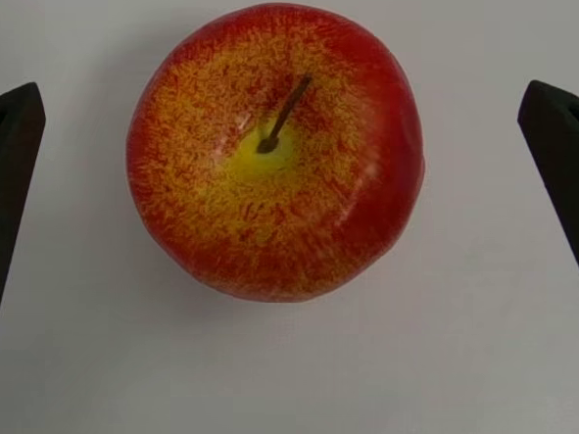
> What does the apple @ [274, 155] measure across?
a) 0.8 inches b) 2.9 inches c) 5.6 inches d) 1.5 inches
b
